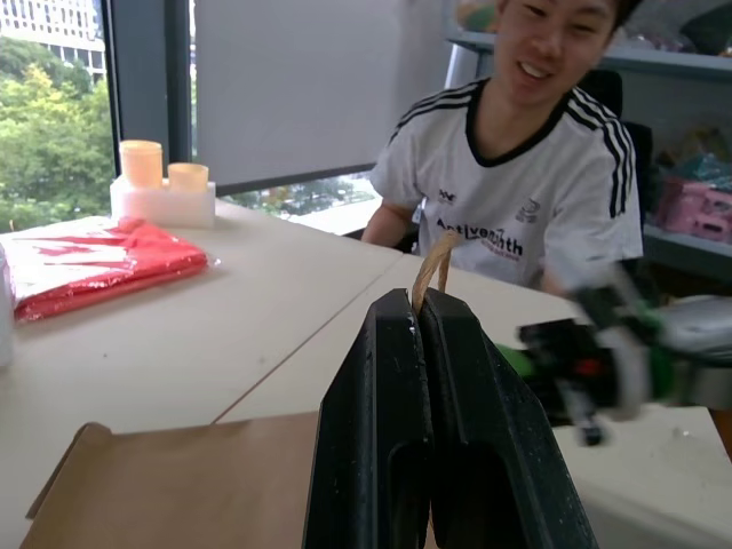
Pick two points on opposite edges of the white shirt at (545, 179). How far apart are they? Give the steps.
Physical span ≈ 47.6 cm
Opposite edges: (381, 194), (634, 172)
Apparent span = √((634 − 381)² + (194 − 172)²) = 254 px
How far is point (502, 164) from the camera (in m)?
0.782
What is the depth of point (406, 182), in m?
0.928
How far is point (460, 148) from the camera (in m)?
0.824
